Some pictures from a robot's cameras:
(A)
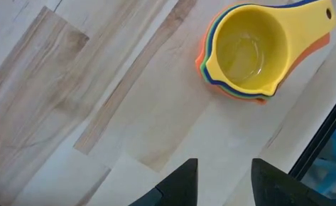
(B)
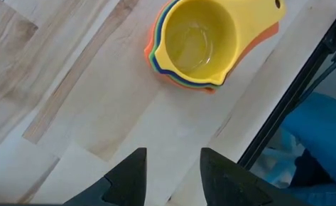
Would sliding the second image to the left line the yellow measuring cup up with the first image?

no

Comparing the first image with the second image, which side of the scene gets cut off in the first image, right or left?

right

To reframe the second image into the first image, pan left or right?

left

